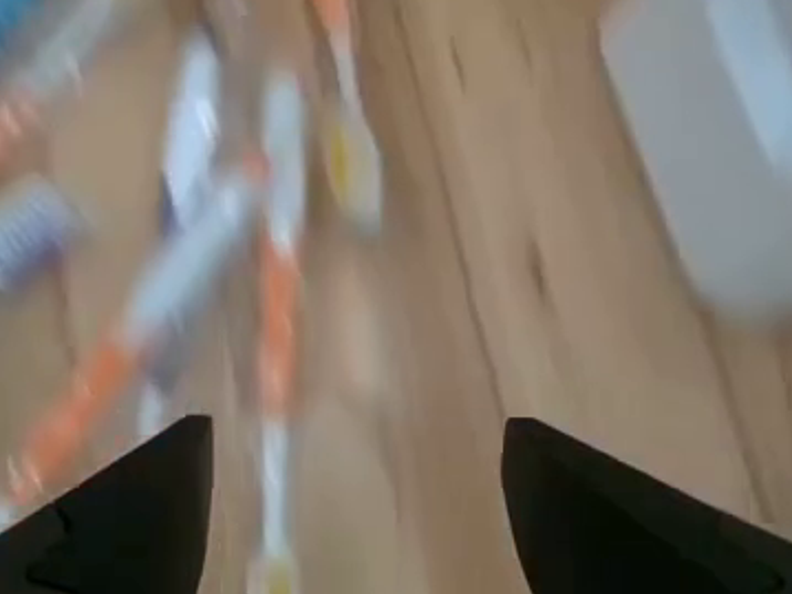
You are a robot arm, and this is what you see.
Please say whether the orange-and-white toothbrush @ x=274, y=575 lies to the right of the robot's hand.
Nope.
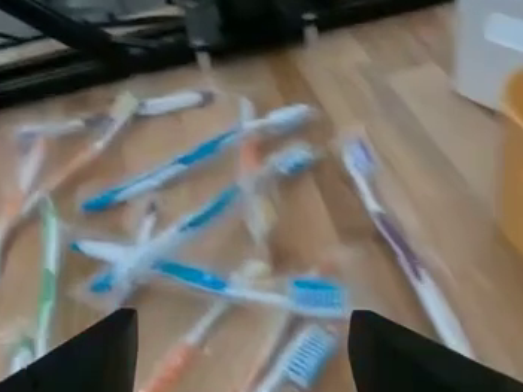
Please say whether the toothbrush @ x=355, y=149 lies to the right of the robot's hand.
Yep.
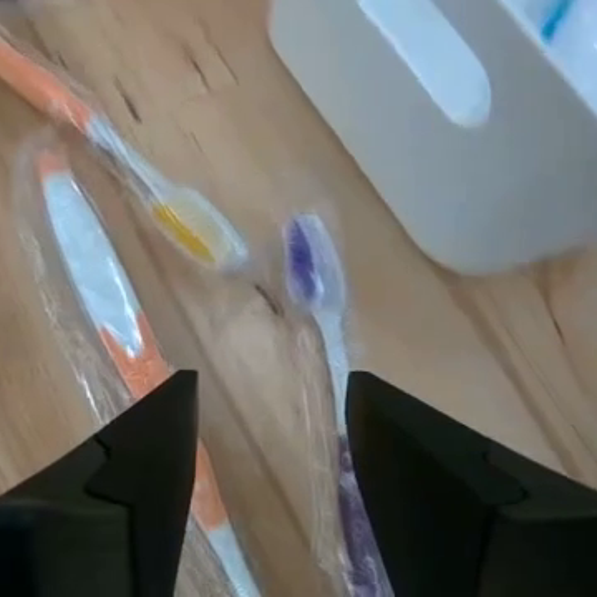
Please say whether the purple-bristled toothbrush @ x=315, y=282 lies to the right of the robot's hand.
Yep.
